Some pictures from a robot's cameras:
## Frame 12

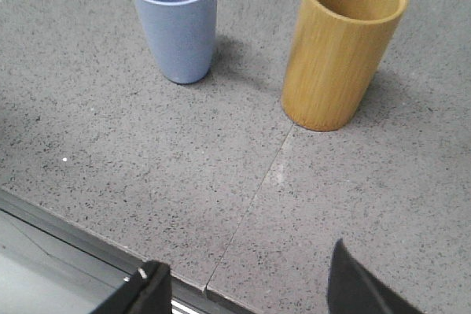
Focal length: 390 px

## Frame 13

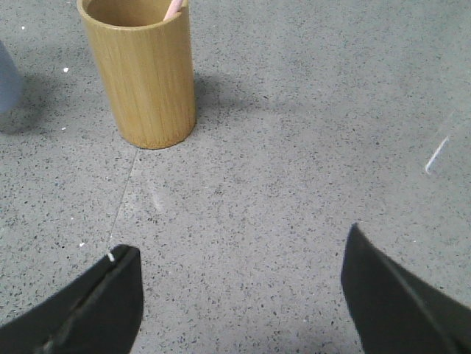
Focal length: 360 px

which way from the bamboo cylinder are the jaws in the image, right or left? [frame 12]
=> Left.
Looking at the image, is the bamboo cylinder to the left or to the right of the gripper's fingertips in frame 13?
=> Left.
